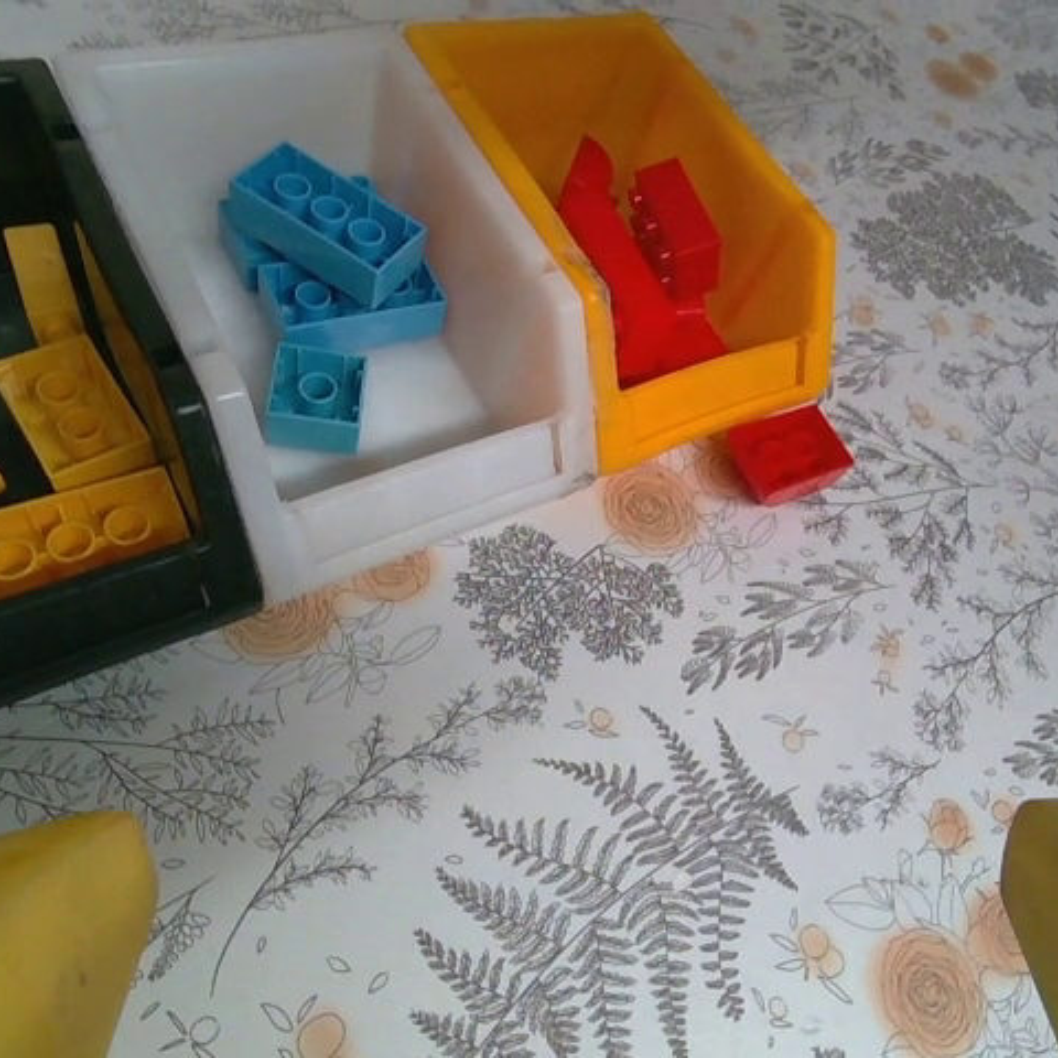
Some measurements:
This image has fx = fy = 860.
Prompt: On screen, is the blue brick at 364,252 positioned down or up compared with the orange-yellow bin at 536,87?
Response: down

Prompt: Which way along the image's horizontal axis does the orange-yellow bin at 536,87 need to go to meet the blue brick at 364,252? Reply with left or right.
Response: left

